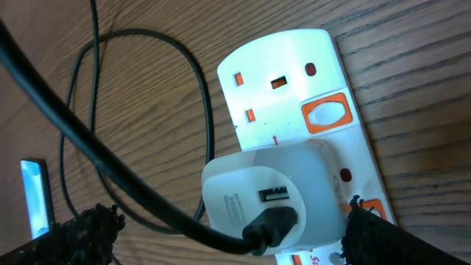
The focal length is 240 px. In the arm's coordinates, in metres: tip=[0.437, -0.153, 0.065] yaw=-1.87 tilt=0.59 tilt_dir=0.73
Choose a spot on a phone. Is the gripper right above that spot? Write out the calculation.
Phone: pixel (34, 176)
Where the gripper would land: (248, 206)
Gap right in the image ≈ -0.386 m
Gap up in the image ≈ -0.070 m (measured in the arm's xy plane; from this camera angle, the point appears above the landing spot)
Image right, in the arm's axes = (cos(yaw), sin(yaw)) = (cos(-1.87), sin(-1.87)) = (-0.295, -0.956)
Image up, in the arm's axes = (-sin(yaw), cos(yaw)) = (0.956, -0.295)
Move = gap right × image right + gap up × image up = -0.386 × (-0.295, -0.956) + (-0.070) × (0.956, -0.295) = (0.047, 0.390) m
New position = tip + move = (0.437, -0.153) + (0.047, 0.390) = (0.484, 0.237) m
Length of the move = √(0.047² + 0.390²) = 0.393 m
Lined up (within 0.02 m)? 0.393 ≥ 0.02, so no
